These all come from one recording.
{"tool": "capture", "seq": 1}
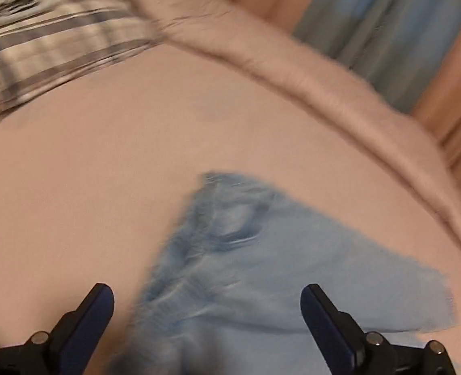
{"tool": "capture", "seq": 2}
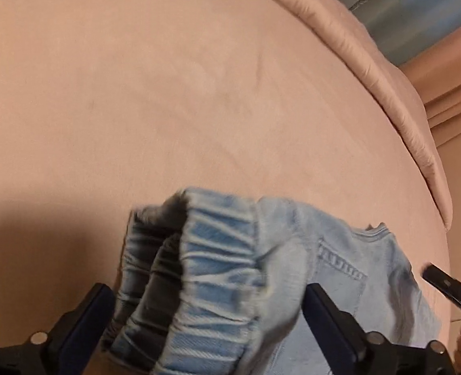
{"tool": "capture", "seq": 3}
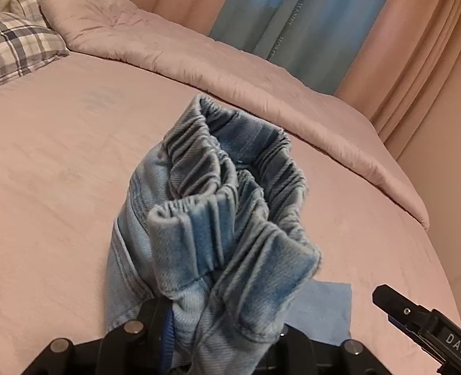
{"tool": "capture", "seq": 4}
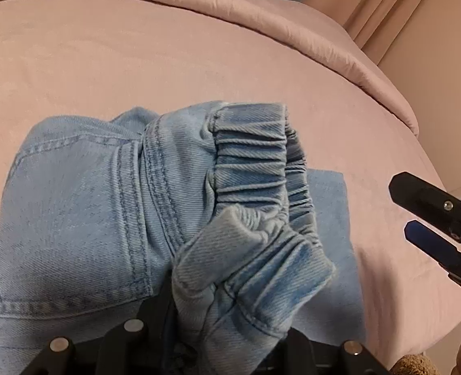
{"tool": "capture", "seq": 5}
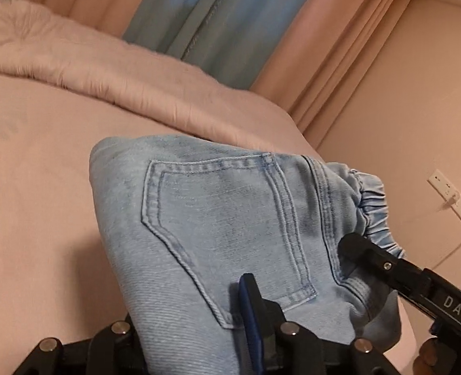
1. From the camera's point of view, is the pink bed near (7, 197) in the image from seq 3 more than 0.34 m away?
No
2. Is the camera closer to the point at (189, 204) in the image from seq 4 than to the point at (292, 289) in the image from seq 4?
No
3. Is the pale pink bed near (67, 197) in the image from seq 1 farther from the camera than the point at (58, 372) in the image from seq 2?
Yes
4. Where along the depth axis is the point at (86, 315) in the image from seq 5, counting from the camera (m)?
0.182
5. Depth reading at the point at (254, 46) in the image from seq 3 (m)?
1.208
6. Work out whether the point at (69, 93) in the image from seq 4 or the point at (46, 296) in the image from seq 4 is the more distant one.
point at (69, 93) in the image from seq 4
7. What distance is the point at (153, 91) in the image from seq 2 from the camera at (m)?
0.178
